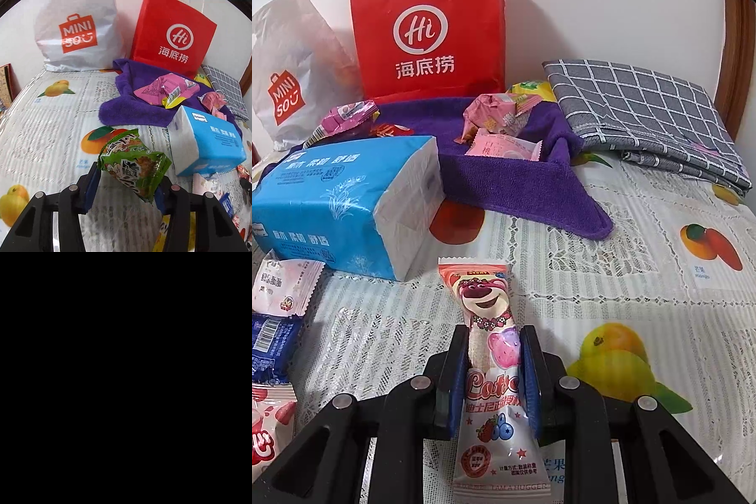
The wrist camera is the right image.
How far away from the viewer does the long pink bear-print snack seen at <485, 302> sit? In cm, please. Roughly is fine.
approximately 11 centimetres

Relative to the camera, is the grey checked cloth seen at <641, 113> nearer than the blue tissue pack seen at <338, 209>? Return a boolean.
false

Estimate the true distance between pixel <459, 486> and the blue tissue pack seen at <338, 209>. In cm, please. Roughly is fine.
approximately 14 centimetres

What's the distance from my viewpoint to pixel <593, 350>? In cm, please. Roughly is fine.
approximately 12 centimetres

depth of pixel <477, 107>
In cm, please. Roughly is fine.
approximately 23 centimetres

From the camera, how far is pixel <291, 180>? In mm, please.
approximately 128 millimetres

